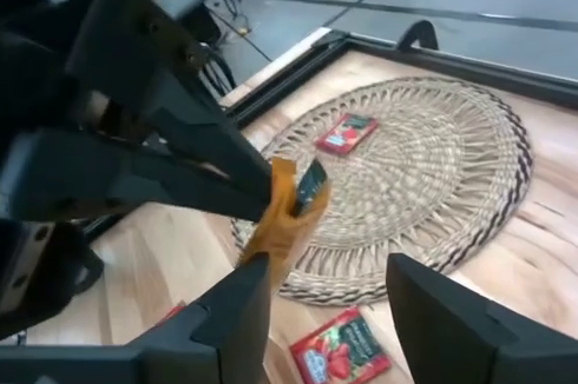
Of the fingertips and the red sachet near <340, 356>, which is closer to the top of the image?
the fingertips

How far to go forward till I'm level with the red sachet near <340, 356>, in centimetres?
approximately 16.6 centimetres

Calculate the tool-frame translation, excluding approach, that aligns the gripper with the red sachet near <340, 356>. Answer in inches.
right: 1.3 inches, then down: 7.3 inches

